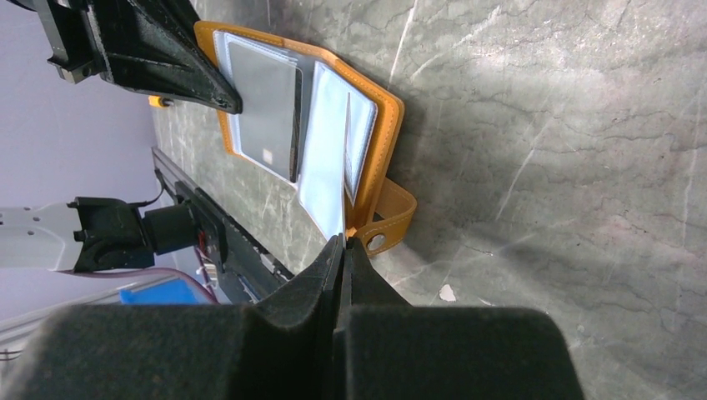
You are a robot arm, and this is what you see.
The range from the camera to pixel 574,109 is 11.2 cm.
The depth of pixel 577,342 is 12.7 cm.
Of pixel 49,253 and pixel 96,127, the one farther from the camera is pixel 96,127.
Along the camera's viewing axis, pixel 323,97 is 19.9 cm out.
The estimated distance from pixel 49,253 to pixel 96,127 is 35.2 cm.
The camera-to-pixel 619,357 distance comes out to 11.7 cm.
